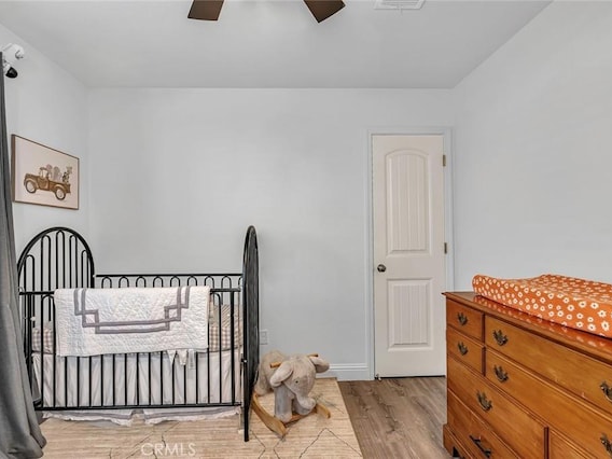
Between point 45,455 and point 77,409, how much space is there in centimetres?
23

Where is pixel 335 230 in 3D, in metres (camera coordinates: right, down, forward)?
(0.24, 0.00, 2.94)

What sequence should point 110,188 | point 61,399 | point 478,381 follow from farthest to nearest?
point 110,188 → point 61,399 → point 478,381

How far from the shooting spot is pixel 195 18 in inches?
71.0

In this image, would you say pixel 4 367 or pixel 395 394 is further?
pixel 395 394

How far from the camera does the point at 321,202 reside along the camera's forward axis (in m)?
2.93

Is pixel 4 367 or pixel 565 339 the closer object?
pixel 565 339

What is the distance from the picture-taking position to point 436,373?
2.97 meters

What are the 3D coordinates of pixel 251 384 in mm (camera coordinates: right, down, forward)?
(-340, 961, 2212)

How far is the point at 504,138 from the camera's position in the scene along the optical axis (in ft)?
7.63

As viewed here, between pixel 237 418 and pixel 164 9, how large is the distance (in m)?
2.30

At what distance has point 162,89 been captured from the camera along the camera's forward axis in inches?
112

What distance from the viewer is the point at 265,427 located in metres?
2.03

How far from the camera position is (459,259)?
9.63 ft

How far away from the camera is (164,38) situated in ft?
6.89

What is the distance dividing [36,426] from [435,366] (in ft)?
8.93

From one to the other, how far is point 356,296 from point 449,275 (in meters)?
0.79

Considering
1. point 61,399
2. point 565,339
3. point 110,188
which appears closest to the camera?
point 565,339

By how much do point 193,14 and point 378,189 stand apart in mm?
1819

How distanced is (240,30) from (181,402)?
215cm

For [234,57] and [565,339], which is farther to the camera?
[234,57]

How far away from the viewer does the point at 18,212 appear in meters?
2.05

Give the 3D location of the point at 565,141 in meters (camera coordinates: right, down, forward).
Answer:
(1.27, -0.43, 1.82)
